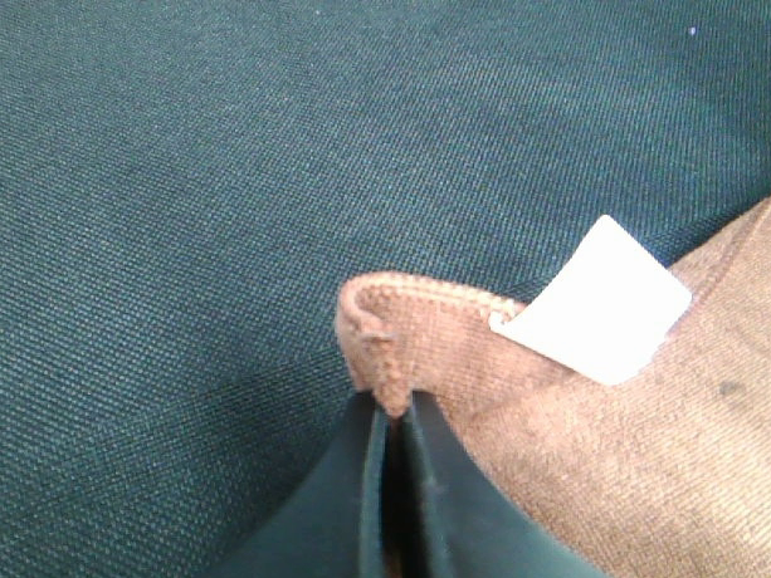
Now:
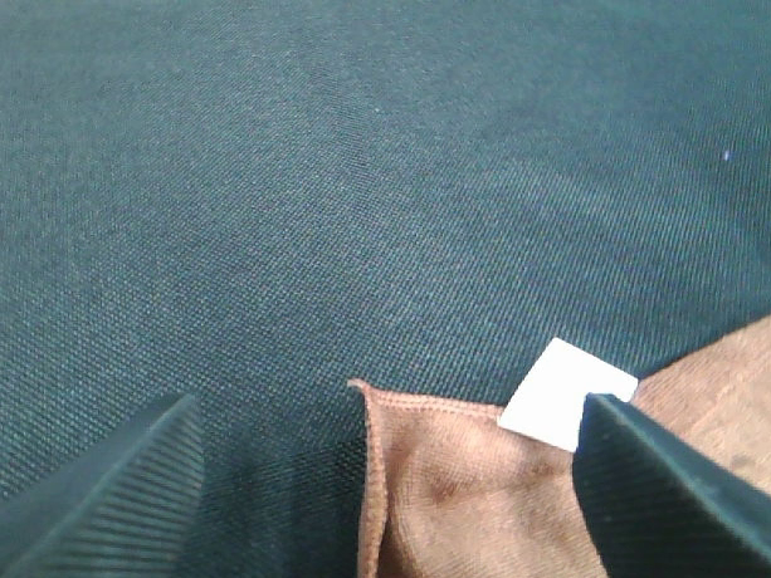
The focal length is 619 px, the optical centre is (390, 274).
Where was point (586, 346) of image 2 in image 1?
[552, 238]
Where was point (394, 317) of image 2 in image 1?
[349, 228]
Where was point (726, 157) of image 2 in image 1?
[692, 33]
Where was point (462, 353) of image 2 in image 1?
[423, 258]
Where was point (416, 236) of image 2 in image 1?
[369, 144]
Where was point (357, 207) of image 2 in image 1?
[303, 118]
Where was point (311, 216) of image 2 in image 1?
[254, 132]
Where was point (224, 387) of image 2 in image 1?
[175, 314]
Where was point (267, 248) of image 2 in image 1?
[208, 169]
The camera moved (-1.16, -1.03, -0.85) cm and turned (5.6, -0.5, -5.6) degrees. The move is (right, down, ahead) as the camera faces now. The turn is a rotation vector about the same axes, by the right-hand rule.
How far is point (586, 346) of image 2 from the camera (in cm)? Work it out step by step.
Match in image 1: (552, 238)
Lens distortion: small
Without the rotation = (552, 238) rotated by (-5.6, 0.5, 5.6) degrees = (558, 315)
Disparity in y = 315 - 346 = -31 px
Pixels from centre = 315 - 274 = 41 px
Depth = (focal length * move down - pixels from centre * move ahead) / disparity = (619 * (-1.03) - 41 * (-0.85)) / (-31) = (-637.57 - (-34.85)) / (-31) = -602.72 / (-31) = 19.4 cm
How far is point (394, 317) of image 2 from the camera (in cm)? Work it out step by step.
Match in image 1: (349, 228)
Lens distortion: small
Without the rotation = (349, 228) rotated by (-5.6, 0.5, 5.6) degrees = (356, 285)
Disparity in x = 356 - 394 = -38 px
Pixels from centre = 356 - 390 = -34 px
Depth = (focal length * move right - pixels from centre * move ahead) / disparity = (619 * (-1.16) - (-34) * (-0.85)) / (-38) = (-718.04 - 28.9) / (-38) = -746.94 / (-38) = 19.7 cm
